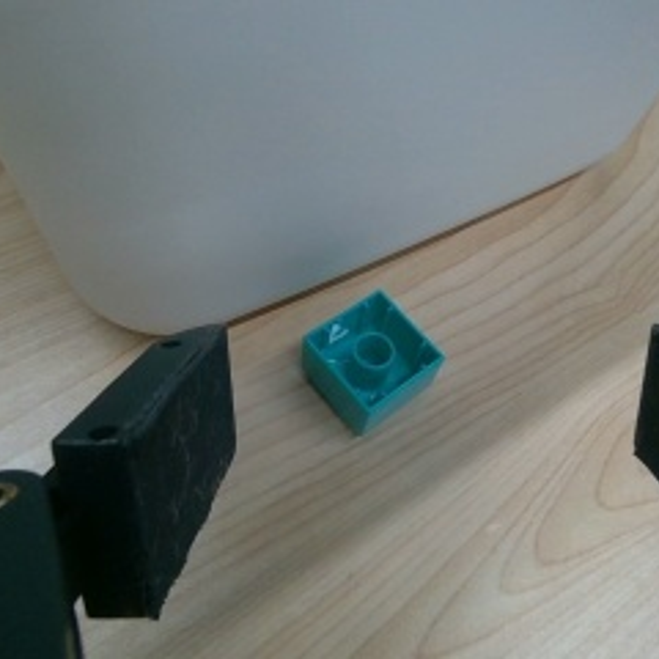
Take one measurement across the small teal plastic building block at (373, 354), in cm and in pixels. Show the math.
True span ≈ 3.6 cm
Opposite edges: (323, 397), (411, 323)
Span in the image = √((411 - 323)² + (397 - 323)²) = 115 px
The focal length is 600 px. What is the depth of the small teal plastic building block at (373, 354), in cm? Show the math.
Depth = focal length · true span / span in the image = 600 · 3.6 / 115 = 18.8 cm
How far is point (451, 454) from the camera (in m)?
0.193
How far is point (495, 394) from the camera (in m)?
0.207
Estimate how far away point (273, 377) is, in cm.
19.6
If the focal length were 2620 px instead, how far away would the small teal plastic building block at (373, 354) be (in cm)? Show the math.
Depth = focal length · true span / span in the image = 2620 · 3.6 / 115 = 82.0 cm
